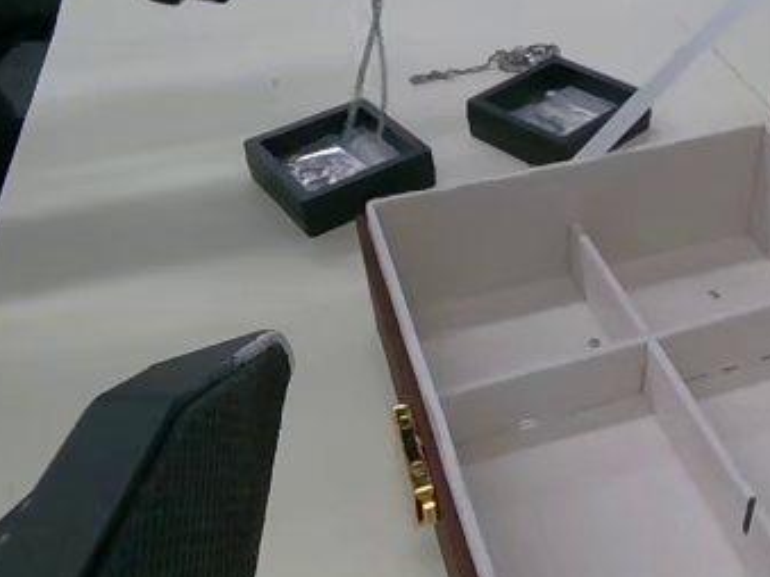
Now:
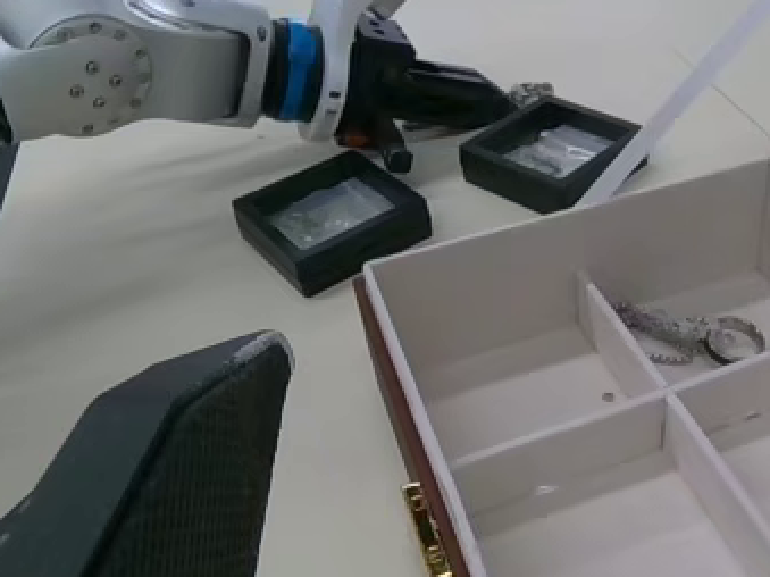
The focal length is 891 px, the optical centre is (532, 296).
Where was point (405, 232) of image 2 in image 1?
[409, 180]
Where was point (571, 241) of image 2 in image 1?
[566, 194]
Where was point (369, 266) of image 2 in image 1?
[371, 206]
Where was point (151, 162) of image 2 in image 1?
[166, 101]
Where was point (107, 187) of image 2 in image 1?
[123, 123]
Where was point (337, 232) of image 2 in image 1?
[343, 176]
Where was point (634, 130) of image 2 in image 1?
[632, 92]
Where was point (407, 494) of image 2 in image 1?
[396, 414]
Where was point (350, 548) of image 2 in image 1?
[341, 469]
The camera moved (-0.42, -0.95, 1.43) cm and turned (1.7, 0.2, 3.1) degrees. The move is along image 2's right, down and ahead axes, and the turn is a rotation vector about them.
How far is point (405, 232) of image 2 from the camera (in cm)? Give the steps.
Match in image 1: (409, 180)
Lens distortion: small
Corrected for the turn = (409, 180) rotated by (-1.7, -0.2, -3.1) degrees = (401, 214)
Disparity in y = 214 − 232 = -18 px
Pixels from centre = 214 − 296 = -82 px
Depth = (focal length × move down − pixels from centre × move ahead) / disparity = (891 × (-0.95) − (-82) × 1.43) / (-18) = (-846.45 − (-117.26)) / (-18) = -729.19 / (-18) = 40.5 cm
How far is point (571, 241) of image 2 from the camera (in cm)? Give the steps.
Match in image 1: (566, 194)
Lens distortion: small
Corrected for the turn = (566, 194) rotated by (-1.7, -0.2, -3.1) degrees = (558, 219)
Disparity in y = 219 − 241 = -22 px
Pixels from centre = 219 − 296 = -77 px
Depth = (focal length × move down − pixels from centre × move ahead) / disparity = (891 × (-0.95) − (-77) × 1.43) / (-22) = (-846.45 − (-110.11)) / (-22) = -736.34 / (-22) = 33.5 cm
